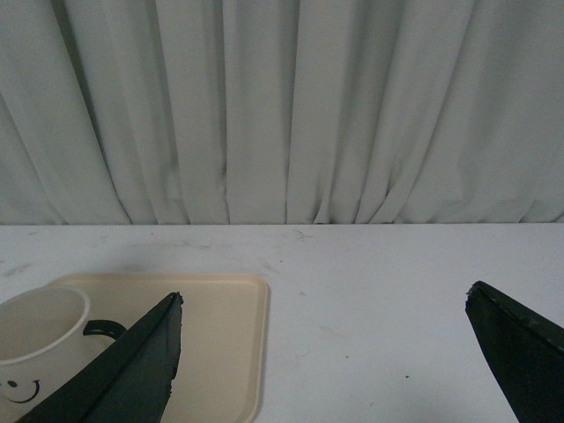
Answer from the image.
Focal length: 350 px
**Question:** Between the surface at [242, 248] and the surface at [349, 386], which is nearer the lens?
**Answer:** The surface at [349, 386].

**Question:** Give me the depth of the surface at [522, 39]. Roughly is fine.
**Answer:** 45 cm.

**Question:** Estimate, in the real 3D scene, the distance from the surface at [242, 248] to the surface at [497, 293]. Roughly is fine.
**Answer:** 50 cm.

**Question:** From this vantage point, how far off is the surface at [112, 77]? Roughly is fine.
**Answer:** 48 cm.

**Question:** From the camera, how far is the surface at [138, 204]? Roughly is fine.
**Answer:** 61 cm.

